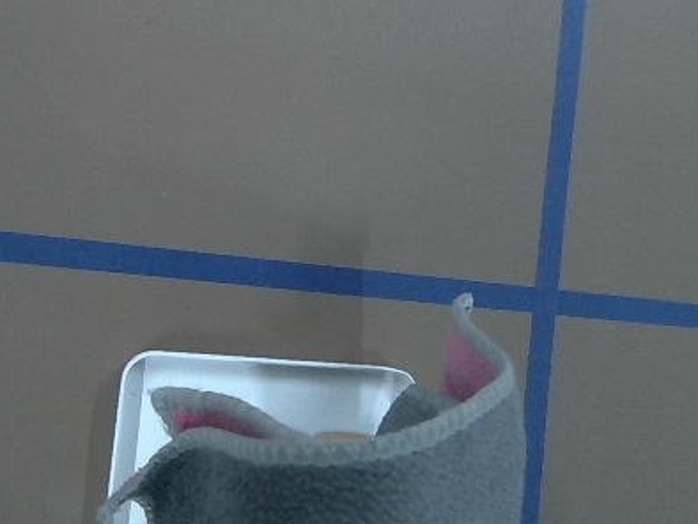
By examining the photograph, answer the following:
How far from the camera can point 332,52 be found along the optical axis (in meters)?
0.299

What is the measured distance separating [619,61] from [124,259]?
0.691 ft

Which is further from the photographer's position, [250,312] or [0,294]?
[250,312]

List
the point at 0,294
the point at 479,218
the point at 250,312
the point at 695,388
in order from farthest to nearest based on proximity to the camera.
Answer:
the point at 695,388
the point at 479,218
the point at 250,312
the point at 0,294

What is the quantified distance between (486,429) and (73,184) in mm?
166

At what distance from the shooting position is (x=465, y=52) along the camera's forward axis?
316 millimetres

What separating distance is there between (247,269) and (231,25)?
0.284ft

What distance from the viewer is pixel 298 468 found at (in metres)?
0.159

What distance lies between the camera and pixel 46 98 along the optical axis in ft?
0.876

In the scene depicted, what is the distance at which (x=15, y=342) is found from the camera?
26.6 centimetres

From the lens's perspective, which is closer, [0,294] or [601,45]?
[0,294]

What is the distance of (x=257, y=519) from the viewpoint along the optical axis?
0.542ft

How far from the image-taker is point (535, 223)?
32.7cm

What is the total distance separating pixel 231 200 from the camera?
0.945ft

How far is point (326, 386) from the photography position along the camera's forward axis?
0.981ft

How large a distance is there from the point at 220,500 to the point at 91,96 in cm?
15.7

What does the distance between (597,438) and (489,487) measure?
17.7 cm

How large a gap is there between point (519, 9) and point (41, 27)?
0.179 metres

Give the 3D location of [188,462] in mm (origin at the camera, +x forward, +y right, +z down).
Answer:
(185, -36, 45)

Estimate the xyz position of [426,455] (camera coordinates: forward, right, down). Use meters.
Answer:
(0.162, 0.015, 0.037)

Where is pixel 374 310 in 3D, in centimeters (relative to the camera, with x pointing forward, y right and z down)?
(30.6, 0.9, 1.8)

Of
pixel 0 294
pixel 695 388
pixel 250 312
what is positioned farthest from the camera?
pixel 695 388

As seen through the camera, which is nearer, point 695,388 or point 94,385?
point 94,385
